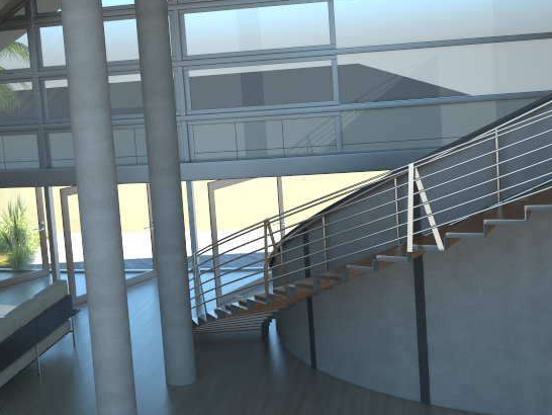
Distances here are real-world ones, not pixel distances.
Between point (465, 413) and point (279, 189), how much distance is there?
6.99 metres

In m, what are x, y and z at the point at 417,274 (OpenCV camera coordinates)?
(1.49, 0.71, 9.71)

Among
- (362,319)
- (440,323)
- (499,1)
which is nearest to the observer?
(440,323)

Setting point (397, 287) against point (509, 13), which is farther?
point (509, 13)

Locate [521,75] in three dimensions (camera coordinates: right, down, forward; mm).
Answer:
(3762, -2039, 14034)

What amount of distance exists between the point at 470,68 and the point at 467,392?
6040 mm

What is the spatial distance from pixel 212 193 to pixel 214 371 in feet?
11.8

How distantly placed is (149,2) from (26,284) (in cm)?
807

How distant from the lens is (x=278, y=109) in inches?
557

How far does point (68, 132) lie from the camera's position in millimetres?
14816

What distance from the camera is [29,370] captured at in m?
11.7

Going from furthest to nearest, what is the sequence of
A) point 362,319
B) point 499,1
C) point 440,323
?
point 499,1 > point 362,319 > point 440,323

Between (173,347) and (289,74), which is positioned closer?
(173,347)

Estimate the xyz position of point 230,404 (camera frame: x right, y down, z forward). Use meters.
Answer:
(-0.52, 2.20, 10.19)

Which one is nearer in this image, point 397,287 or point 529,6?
point 397,287

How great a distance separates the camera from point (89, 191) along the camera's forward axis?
26.8 ft

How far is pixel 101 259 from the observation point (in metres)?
8.27

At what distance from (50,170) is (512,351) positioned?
8.40 meters

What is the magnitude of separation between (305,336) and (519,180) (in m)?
3.58

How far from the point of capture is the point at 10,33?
48.5 ft

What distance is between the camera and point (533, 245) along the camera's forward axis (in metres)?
9.08

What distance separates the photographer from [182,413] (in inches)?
393

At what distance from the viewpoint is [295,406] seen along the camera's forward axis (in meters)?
10.0
